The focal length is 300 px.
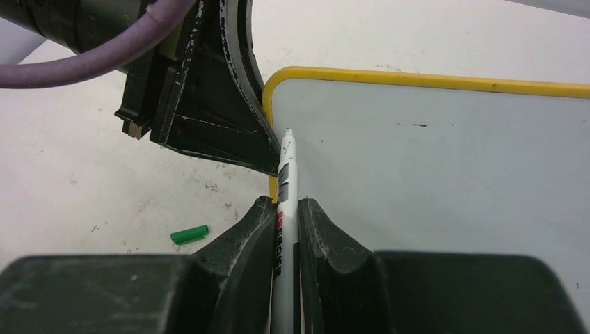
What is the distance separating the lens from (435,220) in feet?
0.70

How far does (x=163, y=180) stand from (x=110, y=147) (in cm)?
10.5

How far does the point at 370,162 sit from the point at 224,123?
0.10m

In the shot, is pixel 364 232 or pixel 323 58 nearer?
pixel 364 232

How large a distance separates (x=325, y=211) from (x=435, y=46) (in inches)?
13.70

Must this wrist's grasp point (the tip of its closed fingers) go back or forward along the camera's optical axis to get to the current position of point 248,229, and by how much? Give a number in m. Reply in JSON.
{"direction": "back", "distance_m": 0.052}

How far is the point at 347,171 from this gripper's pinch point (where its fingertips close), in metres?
0.07

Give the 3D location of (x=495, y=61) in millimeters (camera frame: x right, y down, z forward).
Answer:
(281, -146, 415)

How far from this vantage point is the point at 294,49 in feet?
1.54

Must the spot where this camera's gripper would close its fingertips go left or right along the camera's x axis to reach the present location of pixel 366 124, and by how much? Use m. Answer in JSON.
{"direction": "right", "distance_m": 0.048}

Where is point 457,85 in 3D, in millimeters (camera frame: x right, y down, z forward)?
(87, -43, 159)

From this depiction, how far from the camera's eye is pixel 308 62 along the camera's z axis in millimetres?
452

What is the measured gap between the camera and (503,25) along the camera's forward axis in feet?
1.46

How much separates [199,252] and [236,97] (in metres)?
0.11

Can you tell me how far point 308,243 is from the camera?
0.294ft

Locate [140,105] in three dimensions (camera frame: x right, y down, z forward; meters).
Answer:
(-0.080, -0.032, 0.158)

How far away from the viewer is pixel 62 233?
370mm

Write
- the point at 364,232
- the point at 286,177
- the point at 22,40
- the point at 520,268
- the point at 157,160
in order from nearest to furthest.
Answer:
the point at 520,268 → the point at 286,177 → the point at 364,232 → the point at 157,160 → the point at 22,40

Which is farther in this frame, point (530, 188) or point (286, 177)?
point (530, 188)

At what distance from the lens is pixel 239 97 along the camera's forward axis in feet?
0.58

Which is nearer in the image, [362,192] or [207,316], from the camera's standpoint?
[207,316]

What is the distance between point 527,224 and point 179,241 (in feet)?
1.06

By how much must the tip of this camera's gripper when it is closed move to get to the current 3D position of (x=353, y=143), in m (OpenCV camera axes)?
(0.041, -0.033, 0.044)

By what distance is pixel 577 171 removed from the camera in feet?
0.56

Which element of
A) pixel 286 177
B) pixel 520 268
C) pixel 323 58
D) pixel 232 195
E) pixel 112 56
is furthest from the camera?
pixel 323 58

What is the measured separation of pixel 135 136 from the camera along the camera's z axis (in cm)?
16.5

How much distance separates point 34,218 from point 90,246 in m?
0.10
